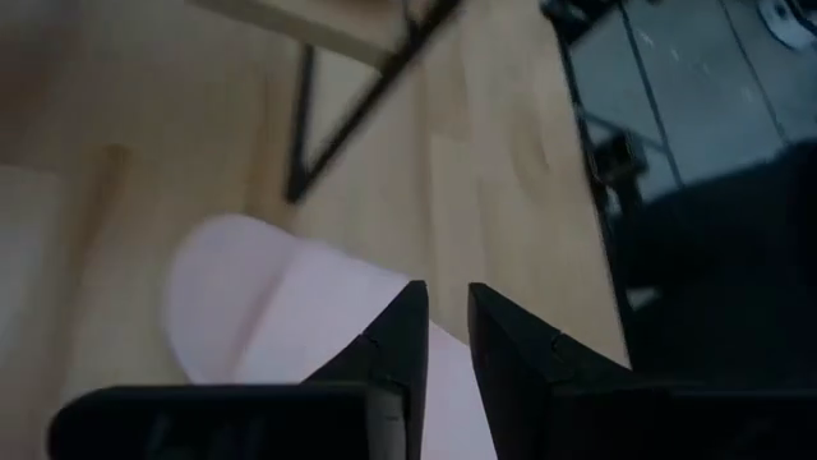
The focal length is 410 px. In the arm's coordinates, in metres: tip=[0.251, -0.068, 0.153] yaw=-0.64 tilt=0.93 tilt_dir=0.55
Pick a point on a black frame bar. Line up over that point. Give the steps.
Black frame bar: at (304, 174)
Going straight down, the gripper lands at: (304, 385)
Error right in the picture ~ -0.020 m
Error up in the picture ~ 0.134 m
Picture right, in the arm's axes = (cos(yaw), sin(yaw)) = (cos(-0.64), sin(-0.64)) = (0.802, -0.597)
Picture up, in the arm's axes = (-sin(yaw), cos(yaw)) = (0.597, 0.802)
Move = error right * picture right + error up * picture up = -0.020 * (0.802, -0.597) + 0.134 * (0.597, 0.802) = (0.064, 0.119) m
New position = tip + move = (0.251, -0.068) + (0.064, 0.119) = (0.315, 0.051) m
Distance to move = sqrt(0.064**2 + 0.119**2) = 0.135 m
Lined up to begin with (within 0.02 m)? 0.135 >= 0.02, so no
